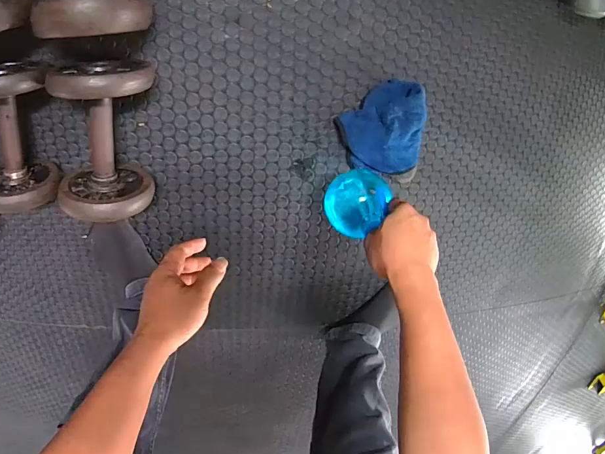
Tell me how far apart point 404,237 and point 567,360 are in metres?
1.403

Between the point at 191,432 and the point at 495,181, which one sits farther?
the point at 191,432

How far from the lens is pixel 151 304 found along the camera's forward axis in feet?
1.181

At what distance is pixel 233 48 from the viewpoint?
0.516 metres

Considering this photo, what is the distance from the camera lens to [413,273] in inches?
15.12

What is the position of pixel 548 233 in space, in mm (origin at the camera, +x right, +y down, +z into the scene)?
(602, 17, 842)

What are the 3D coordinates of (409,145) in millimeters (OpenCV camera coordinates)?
(167, -121, 595)

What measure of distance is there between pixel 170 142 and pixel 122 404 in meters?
0.393

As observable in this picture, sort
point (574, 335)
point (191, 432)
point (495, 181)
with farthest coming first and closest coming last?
1. point (574, 335)
2. point (191, 432)
3. point (495, 181)

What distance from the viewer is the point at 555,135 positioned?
706 mm

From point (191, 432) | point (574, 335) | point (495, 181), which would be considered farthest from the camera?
point (574, 335)

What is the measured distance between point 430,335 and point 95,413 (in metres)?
0.307

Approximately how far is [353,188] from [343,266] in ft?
0.706

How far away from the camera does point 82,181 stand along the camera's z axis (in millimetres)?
492

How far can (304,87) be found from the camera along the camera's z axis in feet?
1.856

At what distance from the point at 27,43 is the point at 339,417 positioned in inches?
30.29

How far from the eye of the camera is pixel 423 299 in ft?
1.240

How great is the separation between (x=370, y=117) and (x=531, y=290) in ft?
2.336

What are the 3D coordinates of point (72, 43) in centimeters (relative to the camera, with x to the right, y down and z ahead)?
(-31.2, -26.5, 46.0)

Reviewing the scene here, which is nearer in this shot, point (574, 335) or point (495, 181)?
point (495, 181)

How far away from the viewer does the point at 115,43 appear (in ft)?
1.536

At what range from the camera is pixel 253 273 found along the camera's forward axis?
2.356ft
